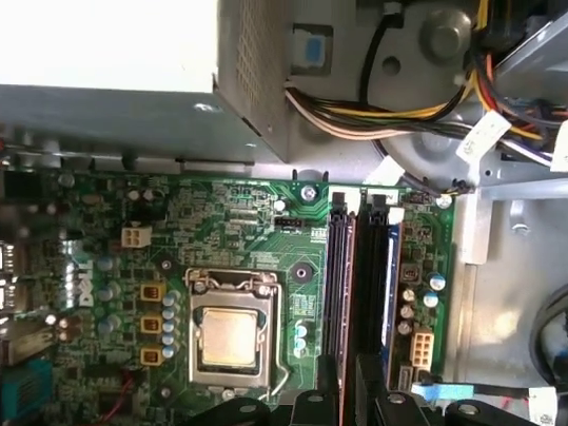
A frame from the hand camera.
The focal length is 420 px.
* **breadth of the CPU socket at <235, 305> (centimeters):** 5.0
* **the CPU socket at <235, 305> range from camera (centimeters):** 22.7
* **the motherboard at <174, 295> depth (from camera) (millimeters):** 229
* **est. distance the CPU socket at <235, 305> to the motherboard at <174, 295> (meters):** 0.035
